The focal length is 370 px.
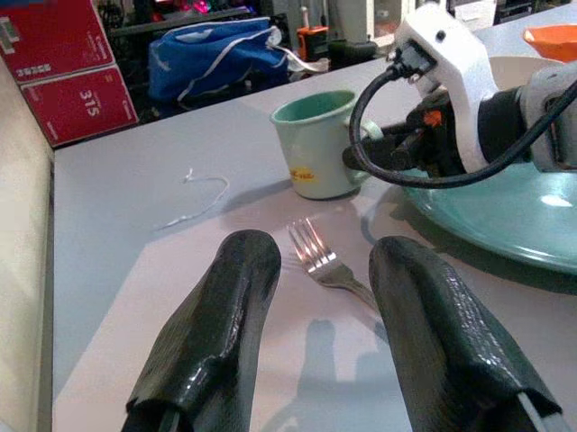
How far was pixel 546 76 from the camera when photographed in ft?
0.636

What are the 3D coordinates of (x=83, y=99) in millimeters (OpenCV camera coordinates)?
(-353, -200, 621)

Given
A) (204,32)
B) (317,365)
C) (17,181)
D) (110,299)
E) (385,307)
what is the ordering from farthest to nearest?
(204,32) → (17,181) → (110,299) → (317,365) → (385,307)

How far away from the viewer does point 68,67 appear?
59.4cm

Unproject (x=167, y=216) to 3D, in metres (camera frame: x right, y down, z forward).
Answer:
(-0.118, -0.001, 0.350)

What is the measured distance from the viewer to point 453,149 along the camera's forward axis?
0.749 feet

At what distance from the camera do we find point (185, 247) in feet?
0.994

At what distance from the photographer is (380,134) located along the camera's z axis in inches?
10.81

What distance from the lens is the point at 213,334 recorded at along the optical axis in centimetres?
6.1

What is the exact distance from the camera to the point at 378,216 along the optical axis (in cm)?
29.3

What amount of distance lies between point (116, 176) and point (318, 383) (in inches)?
14.95

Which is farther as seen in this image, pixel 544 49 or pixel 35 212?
pixel 544 49

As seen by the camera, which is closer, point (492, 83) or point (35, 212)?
point (492, 83)

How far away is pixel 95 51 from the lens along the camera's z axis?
606 millimetres

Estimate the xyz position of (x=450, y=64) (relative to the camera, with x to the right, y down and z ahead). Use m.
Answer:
(0.087, -0.084, 0.202)

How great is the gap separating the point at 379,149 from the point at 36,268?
0.282 metres

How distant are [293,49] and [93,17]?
0.412 meters

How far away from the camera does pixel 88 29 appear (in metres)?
0.591

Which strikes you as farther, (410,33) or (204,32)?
(204,32)

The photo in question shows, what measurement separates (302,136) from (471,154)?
13.0cm

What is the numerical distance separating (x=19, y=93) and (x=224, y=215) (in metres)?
0.459

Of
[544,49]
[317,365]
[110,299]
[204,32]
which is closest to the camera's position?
[317,365]

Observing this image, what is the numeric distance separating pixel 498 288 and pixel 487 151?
3.11 inches
